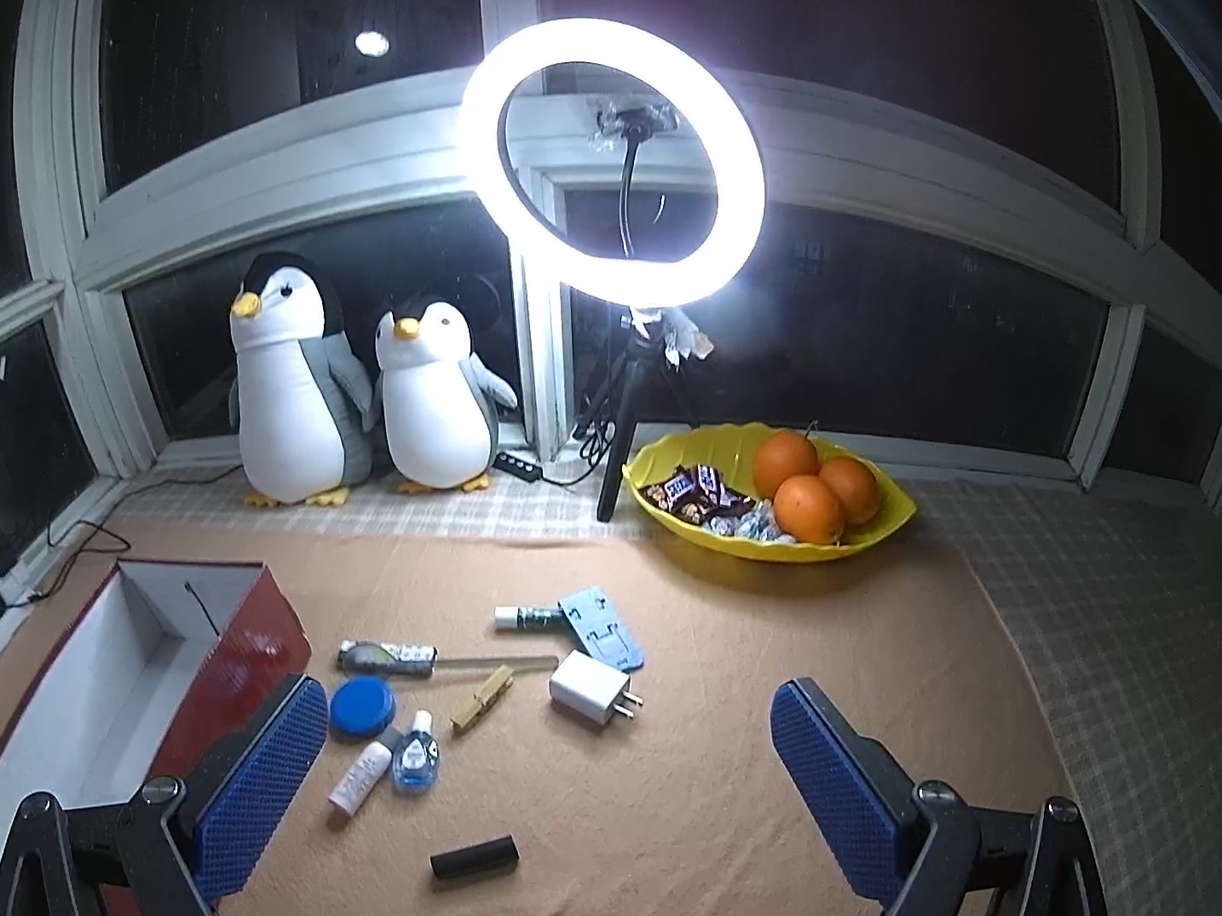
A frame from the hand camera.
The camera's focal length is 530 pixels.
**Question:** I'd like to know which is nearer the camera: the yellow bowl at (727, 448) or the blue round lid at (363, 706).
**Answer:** blue round lid

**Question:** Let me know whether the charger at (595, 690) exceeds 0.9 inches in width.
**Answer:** Yes.

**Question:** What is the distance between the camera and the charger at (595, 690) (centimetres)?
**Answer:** 34.8

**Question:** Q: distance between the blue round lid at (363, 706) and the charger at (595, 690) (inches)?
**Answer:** 6.7

